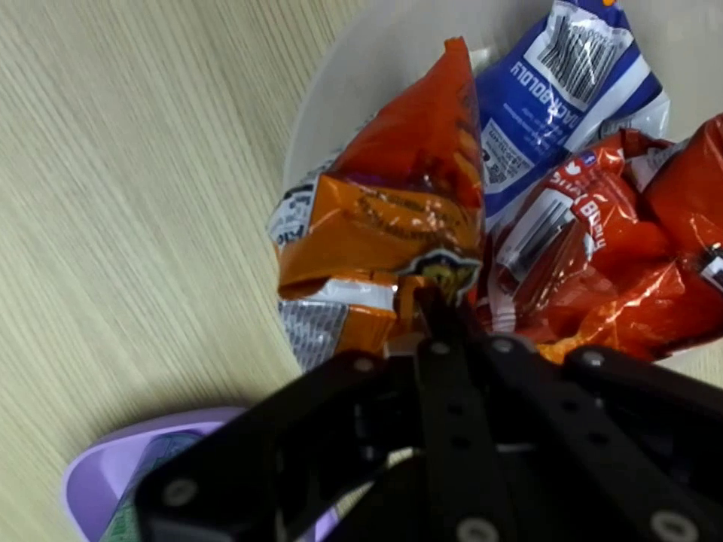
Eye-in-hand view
Between the folded orange bag @ (379, 226) and the crumpled red bag @ (651, 248), which is nearer the lens? Reply in plain English.
Depth-wise, of the crumpled red bag @ (651, 248) and the folded orange bag @ (379, 226), the nearer is the folded orange bag.
how far away is the blue bag @ (538, 105) from the camera in this shot
Round it. Reply in plain English.
Relative to the camera, the blue bag @ (538, 105) sits at a depth of 24 centimeters.
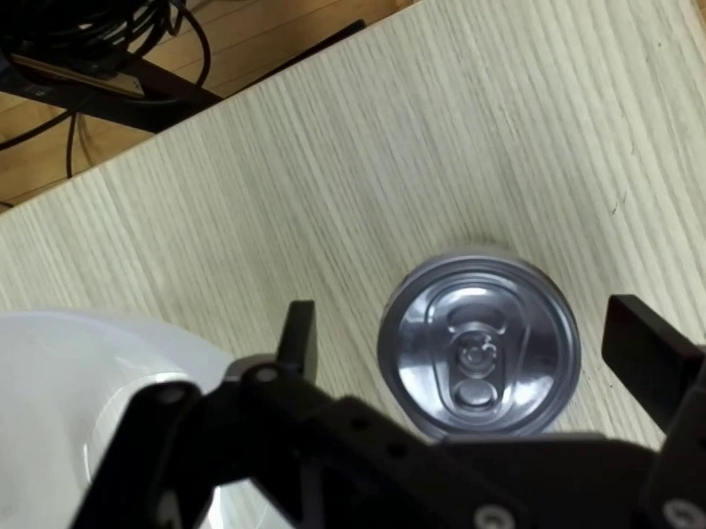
Between the point at (398, 411) and the point at (396, 479), which is nearer the lens? Reply in plain English.
Depth-wise, of the point at (396, 479) and the point at (398, 411), the nearer is the point at (396, 479).
how far away is the point at (386, 444) from the camera in this shot
Round it. Reply in plain English.
Relative to the camera, the point at (386, 444) sits at a depth of 8 centimeters.
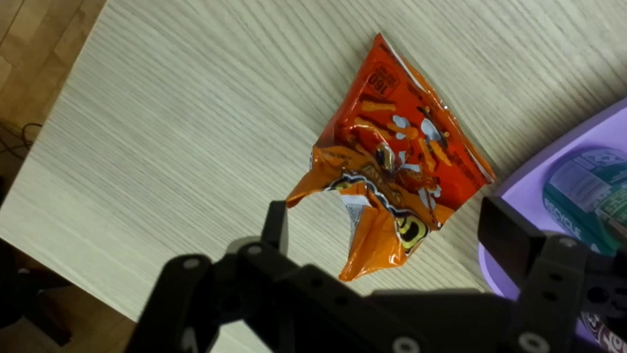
Between the table @ (171, 171) and the floor @ (54, 53), which is nearer the lens? Reply in plain English.
Depth-wise, of the floor @ (54, 53) and the table @ (171, 171), the nearer is the table.
how far away is the point at (230, 113) from the camera in this shot
Round it. Reply in plain English.
Relative to the camera, the point at (230, 113) sits at a depth of 24 centimeters.
